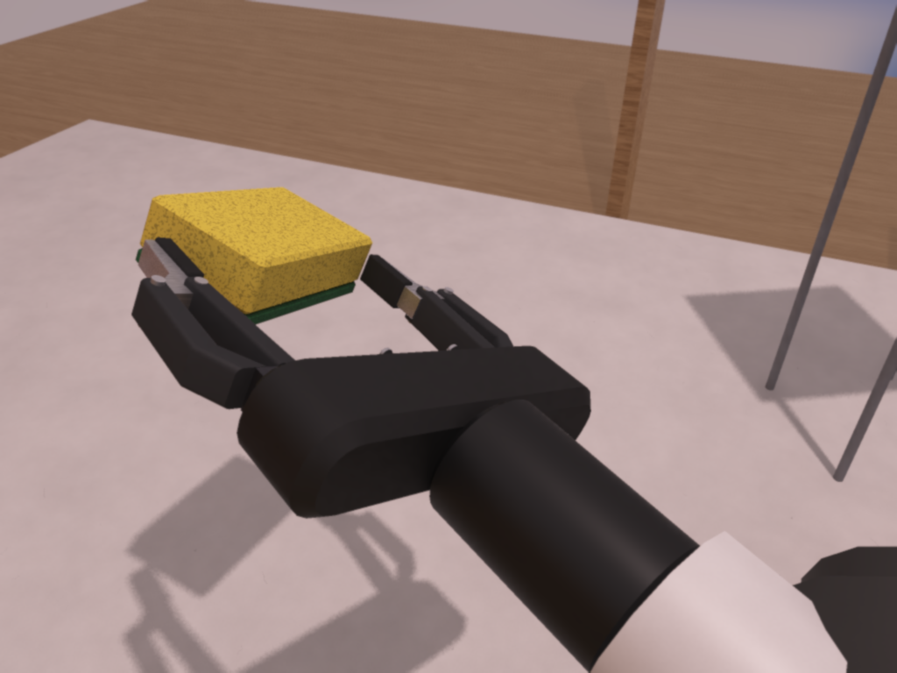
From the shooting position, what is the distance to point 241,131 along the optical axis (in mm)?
3287

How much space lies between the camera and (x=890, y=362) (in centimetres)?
48.5

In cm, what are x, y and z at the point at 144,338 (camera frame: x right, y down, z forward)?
(-27.6, 0.2, 67.8)

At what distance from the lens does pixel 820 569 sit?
1.148ft

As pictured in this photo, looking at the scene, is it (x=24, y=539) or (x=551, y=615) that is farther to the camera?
(x=24, y=539)

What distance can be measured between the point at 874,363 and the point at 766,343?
0.299 feet

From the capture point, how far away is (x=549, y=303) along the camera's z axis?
0.735 meters

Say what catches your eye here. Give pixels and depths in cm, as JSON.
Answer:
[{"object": "sponge", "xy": [262, 247], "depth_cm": 28.1}]

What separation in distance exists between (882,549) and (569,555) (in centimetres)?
21.7

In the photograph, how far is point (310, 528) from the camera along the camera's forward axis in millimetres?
507

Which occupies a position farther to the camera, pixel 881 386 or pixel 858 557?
pixel 881 386

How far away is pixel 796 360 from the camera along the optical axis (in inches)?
26.25

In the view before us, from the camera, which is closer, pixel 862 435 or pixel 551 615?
pixel 551 615

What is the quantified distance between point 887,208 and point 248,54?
331.4 cm

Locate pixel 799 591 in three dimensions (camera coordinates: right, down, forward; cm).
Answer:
(8.8, 6.4, 18.7)

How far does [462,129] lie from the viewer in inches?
131.76

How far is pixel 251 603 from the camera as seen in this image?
0.460m

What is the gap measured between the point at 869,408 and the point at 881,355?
20.0 centimetres
